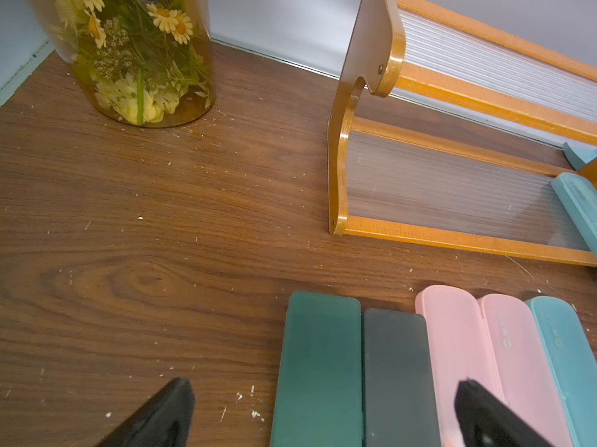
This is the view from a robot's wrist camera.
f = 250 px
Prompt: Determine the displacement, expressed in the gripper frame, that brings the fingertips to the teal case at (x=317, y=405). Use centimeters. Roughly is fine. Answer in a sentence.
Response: The displacement from the fingertips to the teal case at (x=317, y=405) in the end-effector frame is 1 centimetre to the left, 12 centimetres down and 6 centimetres forward.

